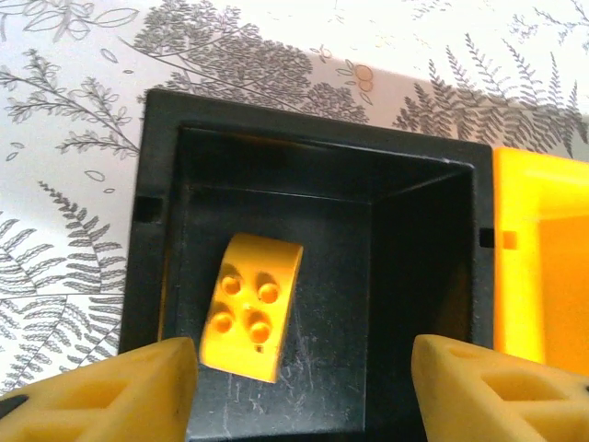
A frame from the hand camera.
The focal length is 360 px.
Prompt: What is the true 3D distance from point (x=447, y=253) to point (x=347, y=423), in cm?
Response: roughly 10.7 cm

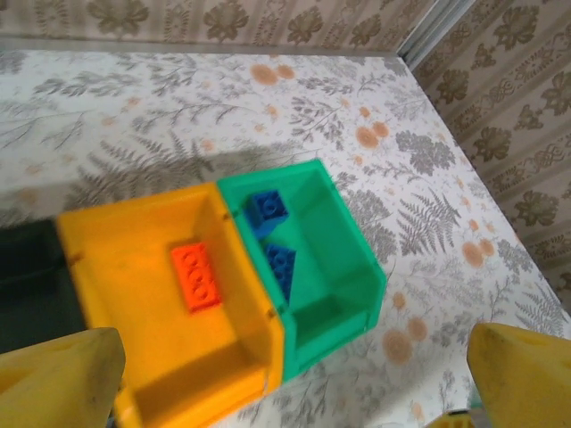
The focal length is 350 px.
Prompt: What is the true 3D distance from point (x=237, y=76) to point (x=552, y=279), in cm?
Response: roughly 63.6 cm

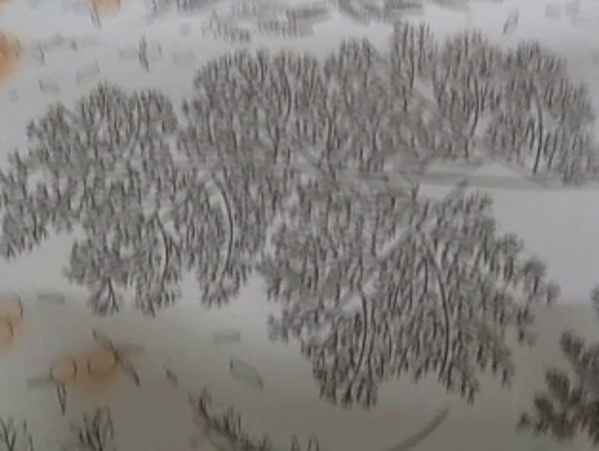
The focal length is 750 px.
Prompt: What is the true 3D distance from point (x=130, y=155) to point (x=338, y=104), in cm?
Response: roughly 5.7 cm

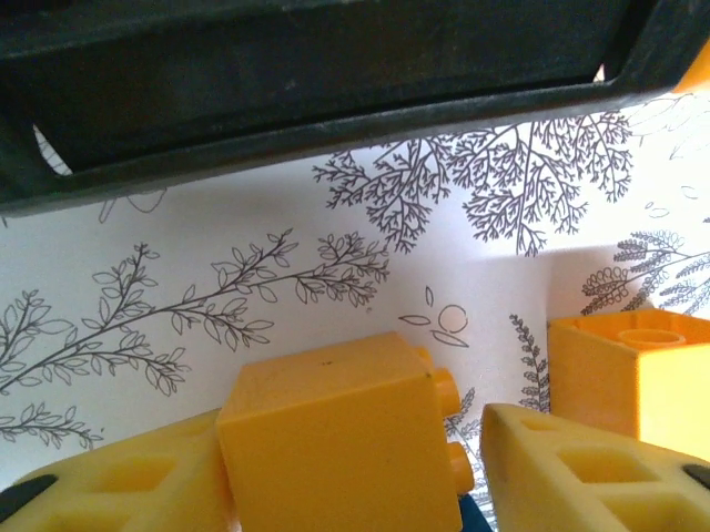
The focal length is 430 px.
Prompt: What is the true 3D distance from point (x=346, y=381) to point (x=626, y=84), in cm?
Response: roughly 7.1 cm

